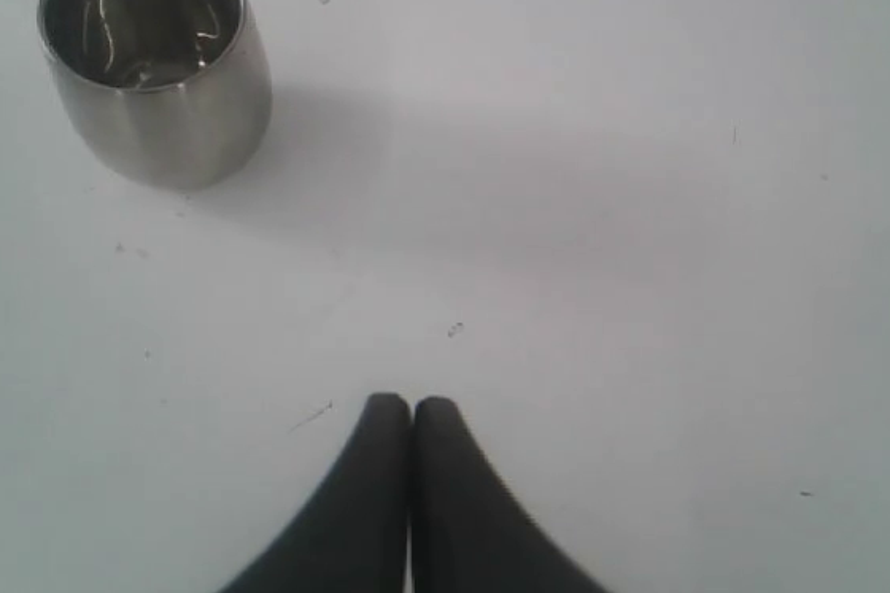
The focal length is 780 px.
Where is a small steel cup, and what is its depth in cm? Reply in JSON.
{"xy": [147, 26], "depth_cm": 33.2}
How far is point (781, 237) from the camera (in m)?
0.352
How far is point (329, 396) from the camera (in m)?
0.308
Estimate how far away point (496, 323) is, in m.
0.326
